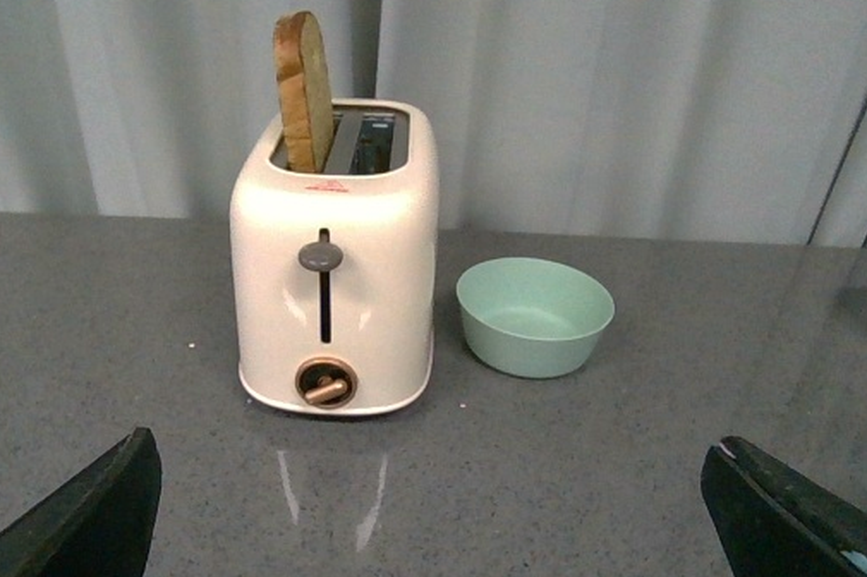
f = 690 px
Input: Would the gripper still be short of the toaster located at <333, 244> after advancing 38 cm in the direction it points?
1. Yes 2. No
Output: 2
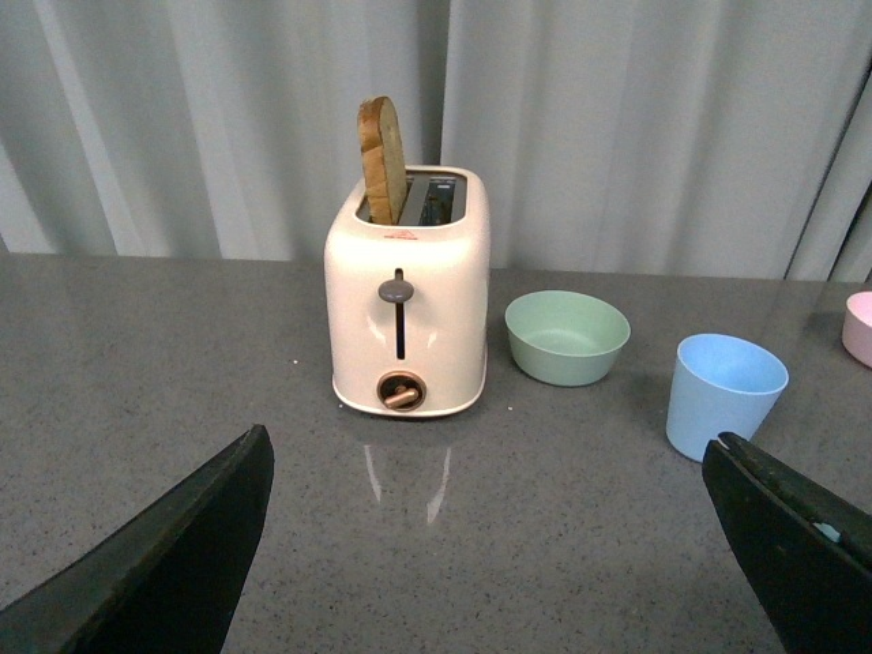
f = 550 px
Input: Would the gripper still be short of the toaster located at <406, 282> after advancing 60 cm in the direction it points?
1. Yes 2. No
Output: 2
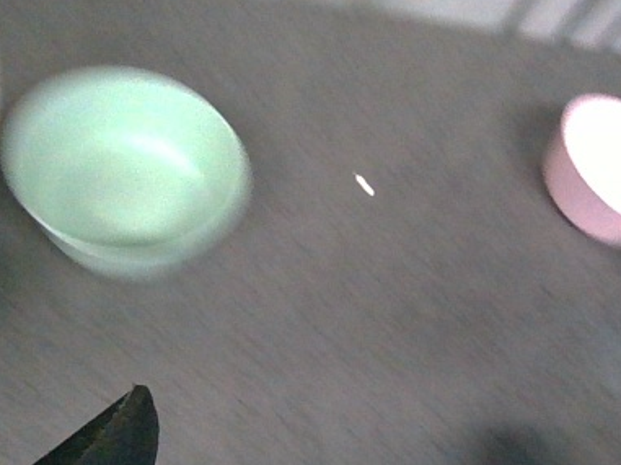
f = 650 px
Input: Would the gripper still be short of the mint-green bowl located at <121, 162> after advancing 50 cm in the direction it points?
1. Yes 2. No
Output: 2
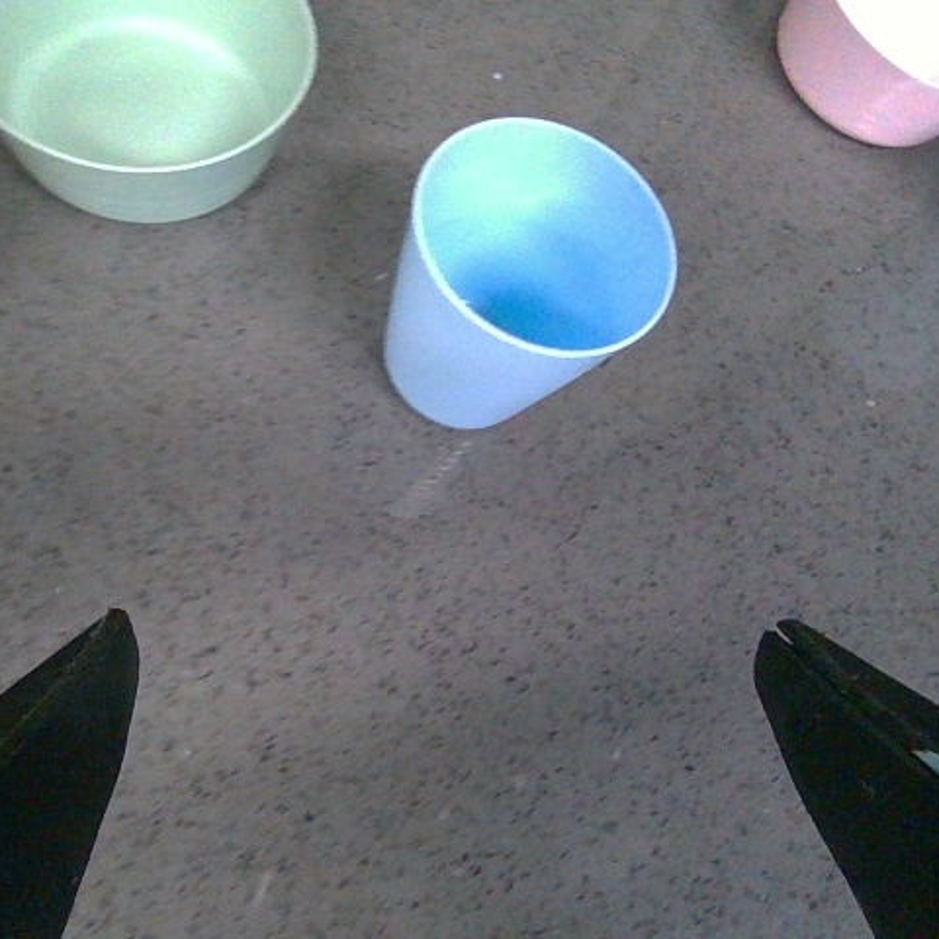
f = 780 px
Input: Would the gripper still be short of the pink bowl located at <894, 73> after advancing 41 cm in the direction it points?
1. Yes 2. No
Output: 2
